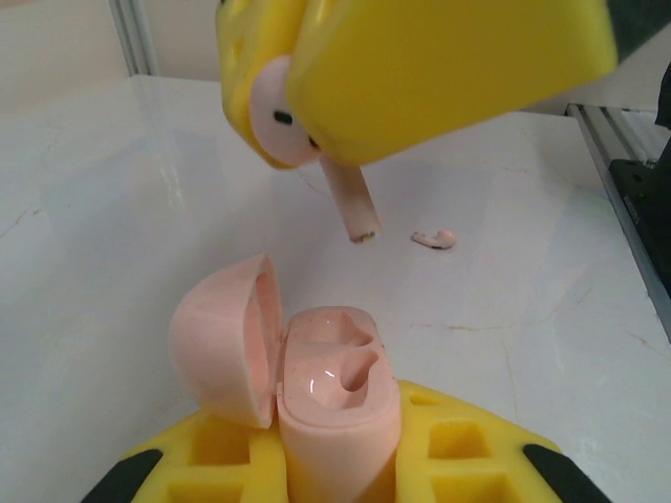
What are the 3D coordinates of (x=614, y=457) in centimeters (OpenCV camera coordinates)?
(12.8, 9.6, 18.7)

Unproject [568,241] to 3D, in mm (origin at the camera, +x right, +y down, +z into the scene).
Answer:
(183, -6, 322)

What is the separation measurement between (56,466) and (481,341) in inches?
8.79

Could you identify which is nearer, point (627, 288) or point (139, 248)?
point (627, 288)

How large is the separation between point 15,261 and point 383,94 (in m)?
0.347

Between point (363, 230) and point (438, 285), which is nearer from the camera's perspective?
point (363, 230)

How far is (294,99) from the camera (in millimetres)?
52

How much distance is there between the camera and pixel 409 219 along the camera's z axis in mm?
347

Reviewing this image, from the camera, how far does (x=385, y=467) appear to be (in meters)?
0.065

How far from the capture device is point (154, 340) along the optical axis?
241 millimetres

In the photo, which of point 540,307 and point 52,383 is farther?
point 540,307

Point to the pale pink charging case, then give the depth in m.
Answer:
[338,369], 0.077 m

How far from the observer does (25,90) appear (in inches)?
22.78

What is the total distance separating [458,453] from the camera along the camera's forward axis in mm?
72

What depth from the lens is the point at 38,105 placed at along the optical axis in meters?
0.596

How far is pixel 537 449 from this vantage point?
0.063 meters

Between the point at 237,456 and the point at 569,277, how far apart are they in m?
0.282

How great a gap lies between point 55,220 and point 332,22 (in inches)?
14.85
